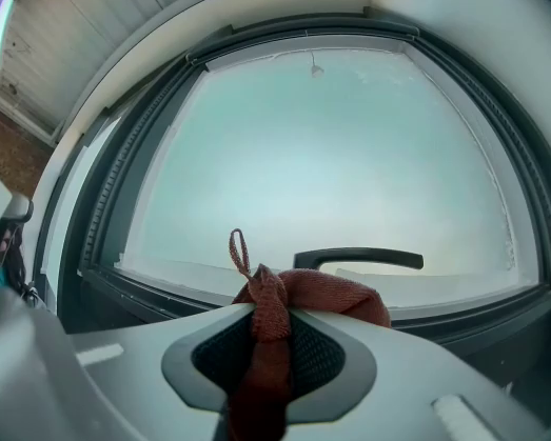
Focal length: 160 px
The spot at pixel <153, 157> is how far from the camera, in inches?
about 13.4 inches

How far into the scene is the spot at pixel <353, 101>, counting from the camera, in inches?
about 10.3 inches

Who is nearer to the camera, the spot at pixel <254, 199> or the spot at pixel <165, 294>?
the spot at pixel <165, 294>

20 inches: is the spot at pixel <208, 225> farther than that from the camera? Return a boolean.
false

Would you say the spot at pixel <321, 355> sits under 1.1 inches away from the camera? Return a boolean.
false

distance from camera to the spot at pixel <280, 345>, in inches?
about 3.1 inches

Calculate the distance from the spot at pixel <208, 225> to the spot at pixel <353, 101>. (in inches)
about 14.1 inches

